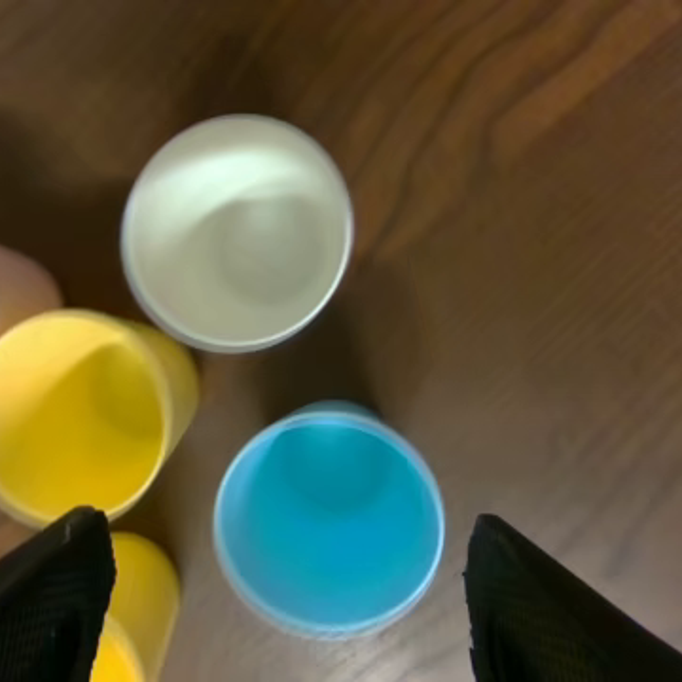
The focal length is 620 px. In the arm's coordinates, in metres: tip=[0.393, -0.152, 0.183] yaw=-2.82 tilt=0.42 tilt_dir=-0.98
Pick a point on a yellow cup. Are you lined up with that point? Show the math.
Yellow cup: at (82, 394)
Spot straight below the gripper: (330, 402)
Error right in the image ≈ -0.114 m
Error up in the image ≈ 0.002 m
Image right, in the arm's axes = (cos(yaw), sin(yaw)) = (cos(-2.82), sin(-2.82)) = (-0.949, -0.316)
Image up, in the arm's axes = (-sin(yaw), cos(yaw)) = (0.316, -0.949)
Move = error right · image right + error up · image up = -0.114 · (-0.949, -0.316) + 0.002 · (0.316, -0.949) = (0.109, 0.034) m
New position = tip + move = (0.393, -0.152) + (0.109, 0.034) = (0.502, -0.118) m
Distance to move = √(0.109² + 0.034²) = 0.114 m
Lined up (within 0.02 m)? 0.114 ≥ 0.02, so no
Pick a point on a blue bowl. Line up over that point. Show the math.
Blue bowl: at (330, 520)
Spot straight below the gripper: (330, 402)
Error right in the image ≈ 0.001 m
Error up in the image ≈ -0.052 m
Image right, in the arm's axes = (cos(yaw), sin(yaw)) = (cos(-2.82), sin(-2.82)) = (-0.949, -0.316)
Image up, in the arm's axes = (-sin(yaw), cos(yaw)) = (0.316, -0.949)
Move = error right · image right + error up · image up = 0.001 · (-0.949, -0.316) + (-0.052) · (0.316, -0.949) = (-0.017, 0.049) m
New position = tip + move = (0.393, -0.152) + (-0.017, 0.049) = (0.376, -0.103) m
Distance to move = √((-0.017)² + 0.049²) = 0.052 m
Lined up to begin with (within 0.02 m)? 0.052 ≥ 0.02, so no
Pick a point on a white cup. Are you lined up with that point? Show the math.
White cup: at (237, 220)
Spot straight below the gripper: (330, 402)
Error right in the image ≈ -0.044 m
Error up in the image ≈ 0.083 m
Image right, in the arm's axes = (cos(yaw), sin(yaw)) = (cos(-2.82), sin(-2.82)) = (-0.949, -0.316)
Image up, in the arm's axes = (-sin(yaw), cos(yaw)) = (0.316, -0.949)
Move = error right · image right + error up · image up = -0.044 · (-0.949, -0.316) + 0.083 · (0.316, -0.949) = (0.068, -0.065) m
New position = tip + move = (0.393, -0.152) + (0.068, -0.065) = (0.461, -0.217) m
Distance to move = √(0.068² + (-0.065)²) = 0.094 m
Lined up (within 0.02 m)? 0.094 ≥ 0.02, so no
